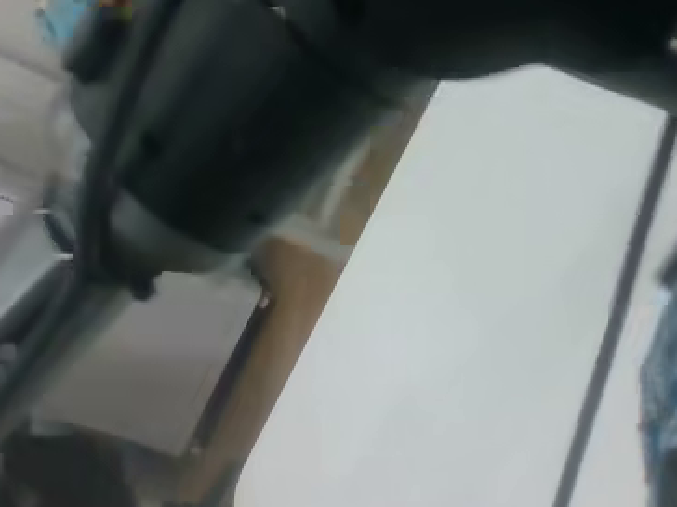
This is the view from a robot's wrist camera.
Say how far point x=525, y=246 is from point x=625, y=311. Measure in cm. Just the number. 9.6
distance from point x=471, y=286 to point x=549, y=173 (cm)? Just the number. 7.7
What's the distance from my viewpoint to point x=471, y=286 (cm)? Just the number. 61.9
